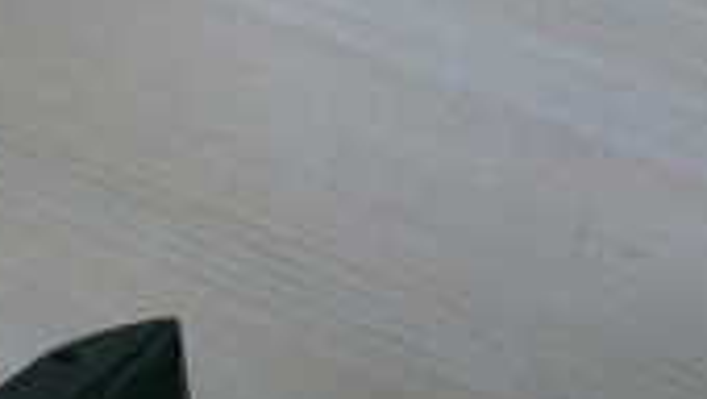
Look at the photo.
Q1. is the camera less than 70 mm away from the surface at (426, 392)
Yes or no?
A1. no

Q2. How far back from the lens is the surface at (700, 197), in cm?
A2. 15.3 cm

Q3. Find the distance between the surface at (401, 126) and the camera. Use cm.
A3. 17.4 cm

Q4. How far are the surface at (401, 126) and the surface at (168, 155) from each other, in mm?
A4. 45 mm

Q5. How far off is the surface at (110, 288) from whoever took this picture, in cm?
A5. 17.6 cm

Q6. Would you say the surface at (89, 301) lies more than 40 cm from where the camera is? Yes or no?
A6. no

